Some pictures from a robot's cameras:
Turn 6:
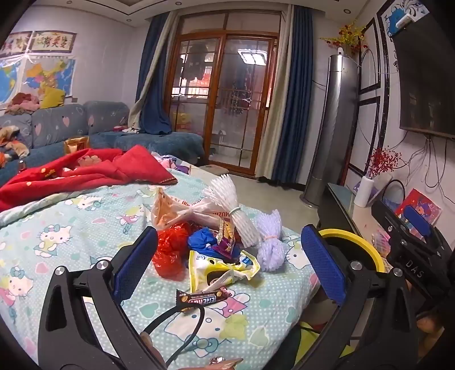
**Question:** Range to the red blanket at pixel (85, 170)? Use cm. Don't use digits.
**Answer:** forty-three centimetres

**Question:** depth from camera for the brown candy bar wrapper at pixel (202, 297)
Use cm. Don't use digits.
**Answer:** nineteen centimetres

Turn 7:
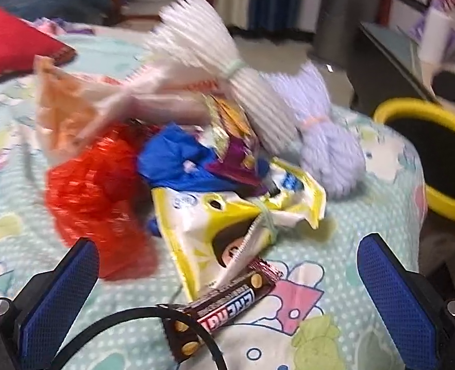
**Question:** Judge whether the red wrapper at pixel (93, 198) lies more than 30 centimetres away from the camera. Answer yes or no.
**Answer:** no

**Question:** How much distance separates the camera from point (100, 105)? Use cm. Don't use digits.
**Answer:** twenty-two centimetres

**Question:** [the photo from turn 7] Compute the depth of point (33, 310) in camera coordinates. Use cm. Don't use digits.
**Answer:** seven centimetres

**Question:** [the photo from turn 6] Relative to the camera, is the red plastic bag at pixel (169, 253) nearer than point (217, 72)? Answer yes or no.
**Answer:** yes

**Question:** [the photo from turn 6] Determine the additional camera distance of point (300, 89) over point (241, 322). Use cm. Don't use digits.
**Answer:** one hundred fifty-nine centimetres

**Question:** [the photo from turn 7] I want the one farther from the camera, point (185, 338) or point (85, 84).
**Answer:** point (85, 84)

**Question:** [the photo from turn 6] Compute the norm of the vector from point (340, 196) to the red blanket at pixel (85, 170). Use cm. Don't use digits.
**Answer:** one hundred forty centimetres

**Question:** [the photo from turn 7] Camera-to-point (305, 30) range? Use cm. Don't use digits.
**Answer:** two hundred four centimetres

